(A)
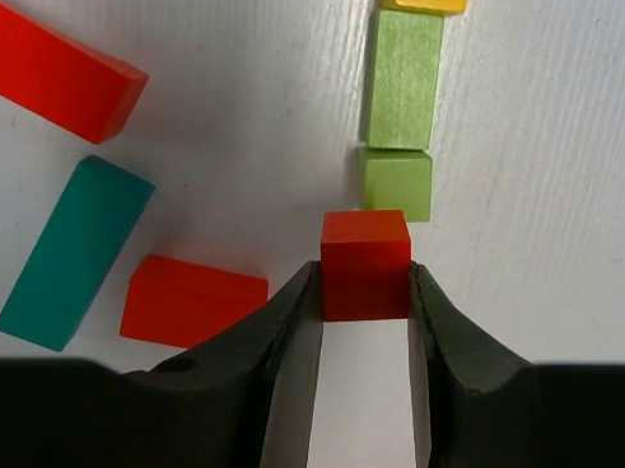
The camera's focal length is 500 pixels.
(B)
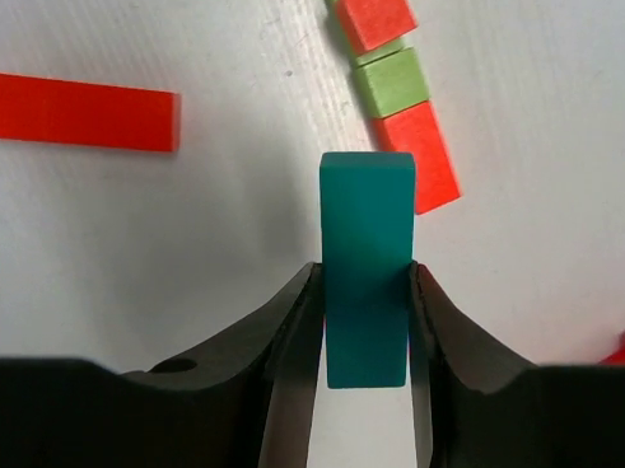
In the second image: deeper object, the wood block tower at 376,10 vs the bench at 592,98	The bench
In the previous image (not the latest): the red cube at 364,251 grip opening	1 inch
